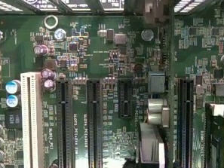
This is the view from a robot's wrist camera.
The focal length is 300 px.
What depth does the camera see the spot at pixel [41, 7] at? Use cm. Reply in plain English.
The distance from the camera to the spot at pixel [41, 7] is 18.2 centimetres.

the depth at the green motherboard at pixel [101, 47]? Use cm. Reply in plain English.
The green motherboard at pixel [101, 47] appears at a camera distance of 20.2 centimetres.

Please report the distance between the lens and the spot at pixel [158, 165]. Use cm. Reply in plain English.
In camera coordinates, the spot at pixel [158, 165] has a depth of 13.0 centimetres.

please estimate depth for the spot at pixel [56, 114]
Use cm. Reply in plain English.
The camera's distance to the spot at pixel [56, 114] comes out to 20.6 centimetres.

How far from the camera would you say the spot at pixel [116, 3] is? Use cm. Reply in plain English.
Relative to the camera, the spot at pixel [116, 3] sits at a depth of 19.5 centimetres.

